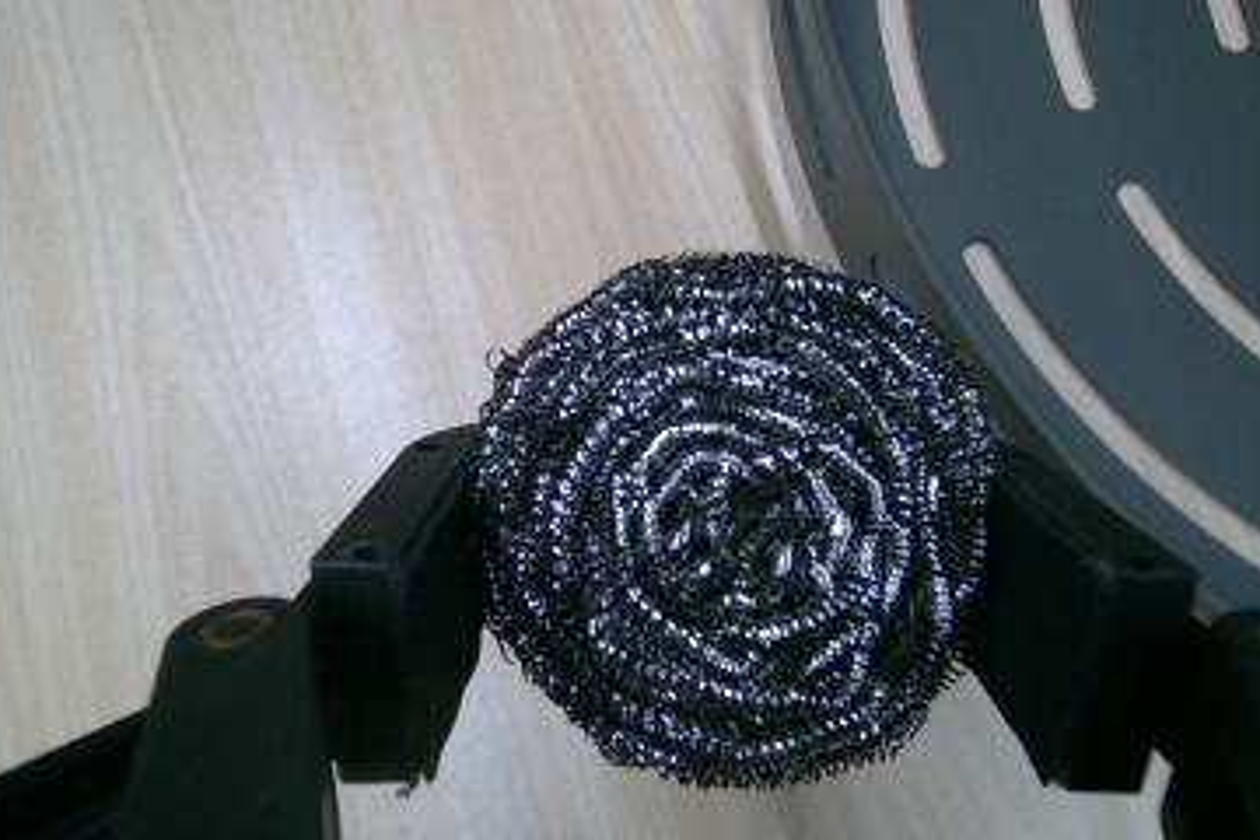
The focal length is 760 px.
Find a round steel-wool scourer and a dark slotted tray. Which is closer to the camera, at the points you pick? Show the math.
Round steel-wool scourer: at (736, 446), depth: about 6.6 cm
Dark slotted tray: at (1184, 372), depth: about 17.5 cm
Depths: 6.6 < 17.5
Closer: round steel-wool scourer
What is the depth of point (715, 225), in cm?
18.7
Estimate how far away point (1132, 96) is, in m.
0.185
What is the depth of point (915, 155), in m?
0.186
